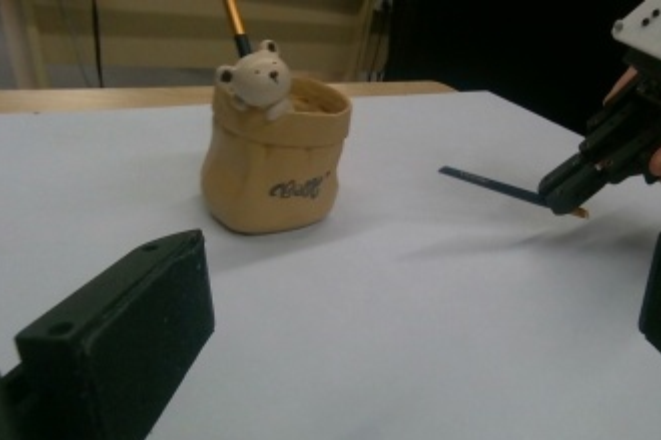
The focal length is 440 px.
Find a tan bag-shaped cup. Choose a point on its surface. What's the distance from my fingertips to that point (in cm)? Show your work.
Where the fingertips would meet: pixel (417, 268), depth ≈ 11.4 cm
Tan bag-shaped cup: pixel (269, 183), depth ≈ 23.8 cm
Forward = object depth - fingertip depth = 23.8 - 11.4 = 12.4 cm
Right of the fingertips ≈ -7.0 cm
Down from the fingertips ≈ -3.9 cm
Distance = sqrt(forward^2 + right^2 + down^2) = sqrt(12.4^2 + (-7.0)^2 + (-3.9)^2) = 14.8 cm
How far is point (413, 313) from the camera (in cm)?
23.8
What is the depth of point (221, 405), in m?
0.168
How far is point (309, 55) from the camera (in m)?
1.765
